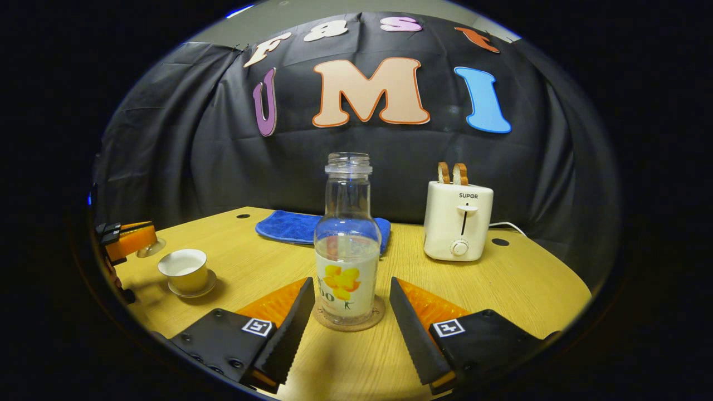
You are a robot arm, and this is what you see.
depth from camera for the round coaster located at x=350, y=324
Roughly 15.3 cm.
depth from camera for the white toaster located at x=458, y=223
Roughly 27.4 cm.
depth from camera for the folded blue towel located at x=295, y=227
Roughly 42.9 cm.
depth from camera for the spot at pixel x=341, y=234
Roughly 13.1 cm.
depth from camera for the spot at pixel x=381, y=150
Roughly 50.0 cm.
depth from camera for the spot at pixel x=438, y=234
Roughly 29.9 cm.
